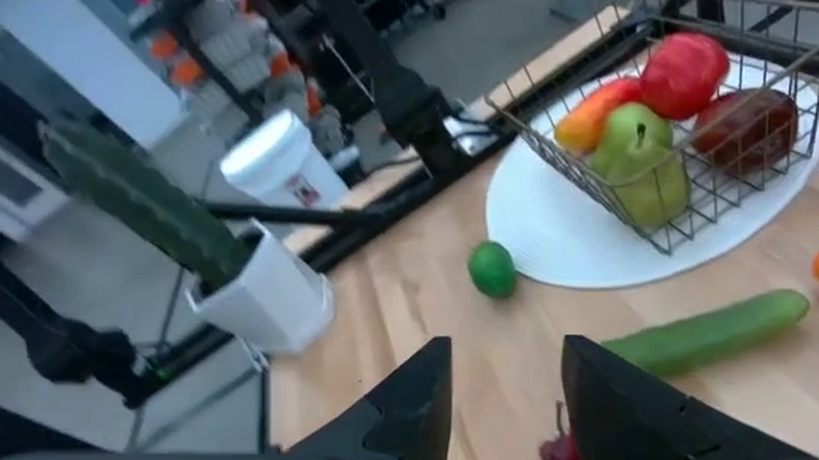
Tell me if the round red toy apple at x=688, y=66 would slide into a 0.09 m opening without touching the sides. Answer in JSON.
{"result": true}
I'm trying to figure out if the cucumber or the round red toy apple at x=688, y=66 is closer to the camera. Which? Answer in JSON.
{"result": "cucumber"}
